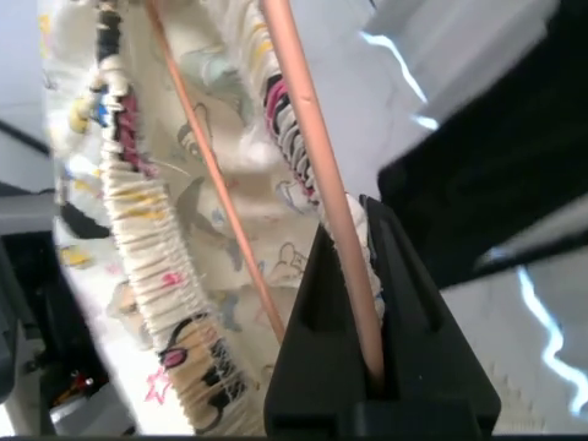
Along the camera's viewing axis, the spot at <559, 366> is 1.34 m out.
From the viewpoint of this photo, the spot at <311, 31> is 1.49 m away.
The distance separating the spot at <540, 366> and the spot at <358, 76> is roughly 1.24 m.
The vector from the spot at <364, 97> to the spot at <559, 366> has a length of 1.21 m.
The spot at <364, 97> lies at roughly 1.47 m from the camera.
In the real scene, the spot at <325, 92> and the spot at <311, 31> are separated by 0.27 m, point to point.
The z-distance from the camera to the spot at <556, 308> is 1.36 m.
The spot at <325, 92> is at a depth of 1.42 m.
